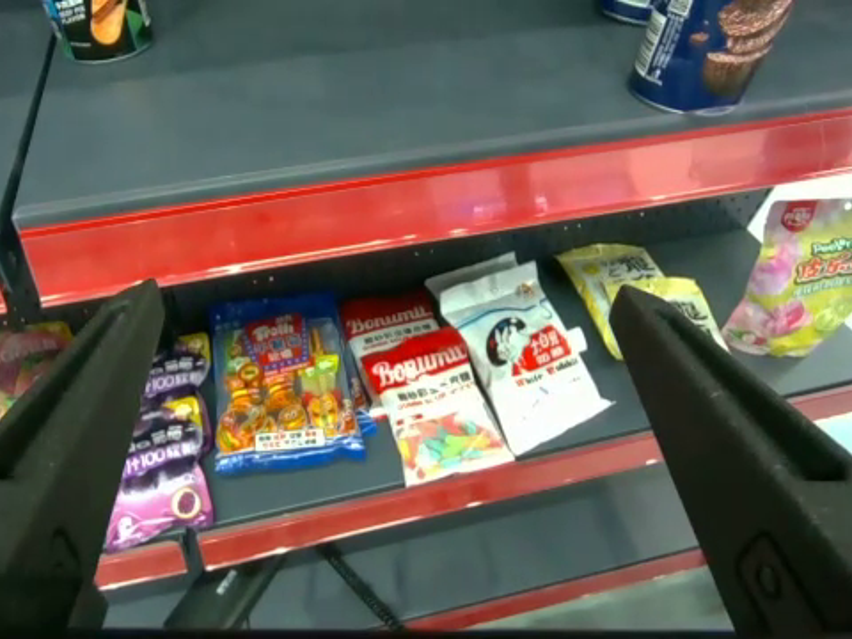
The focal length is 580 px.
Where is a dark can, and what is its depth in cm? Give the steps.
Position in the image: (102, 27)
Edges: (55, 31), (149, 31)
Size in the image = 149 - 55 = 94 px
Physical size ~ 6.2 cm
Depth = focal length * physical size / size in the image = 580 * 6.2 / 94 = 38.3 cm
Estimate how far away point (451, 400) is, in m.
0.66
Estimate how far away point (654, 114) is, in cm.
33.0
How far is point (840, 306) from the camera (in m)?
0.68
